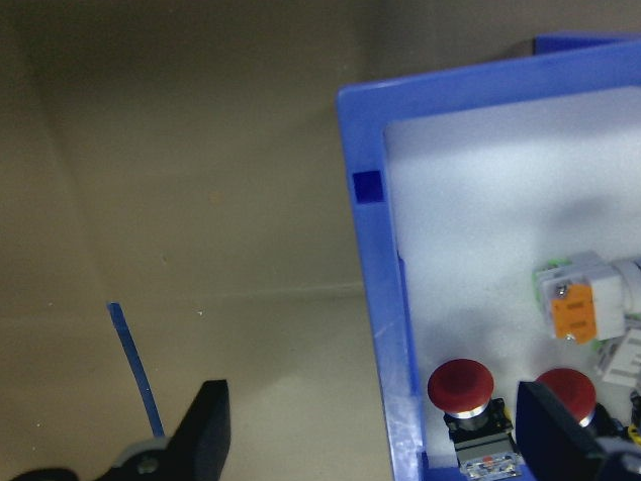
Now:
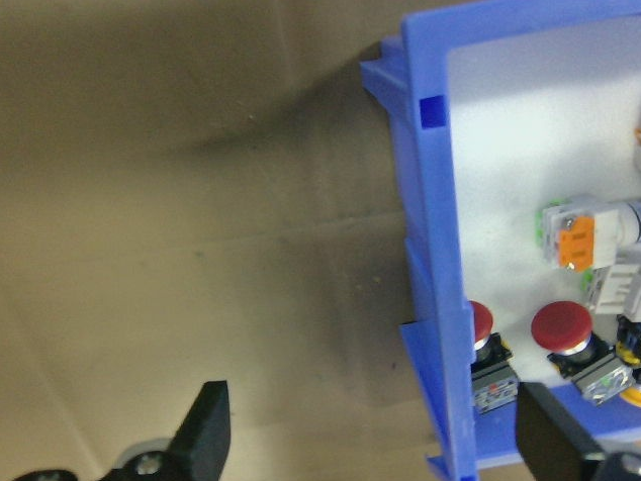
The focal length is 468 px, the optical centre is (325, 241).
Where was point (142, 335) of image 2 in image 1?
out of view
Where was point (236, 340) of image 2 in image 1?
out of view
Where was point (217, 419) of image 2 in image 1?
on the gripper
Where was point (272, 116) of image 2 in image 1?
out of view
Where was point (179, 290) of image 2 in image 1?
out of view
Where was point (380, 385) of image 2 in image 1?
out of view
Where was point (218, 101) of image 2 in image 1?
out of view
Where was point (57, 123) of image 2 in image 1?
out of view
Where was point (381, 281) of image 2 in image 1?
out of view
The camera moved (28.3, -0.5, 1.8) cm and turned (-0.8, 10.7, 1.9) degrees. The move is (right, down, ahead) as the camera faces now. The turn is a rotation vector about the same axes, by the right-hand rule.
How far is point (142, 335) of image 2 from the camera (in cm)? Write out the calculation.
Match in image 1: out of view, so can't triangulate
Depth ≈ 31.5 cm
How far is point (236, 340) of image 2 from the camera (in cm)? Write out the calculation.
Match in image 1: out of view, so can't triangulate
Depth ≈ 32.1 cm
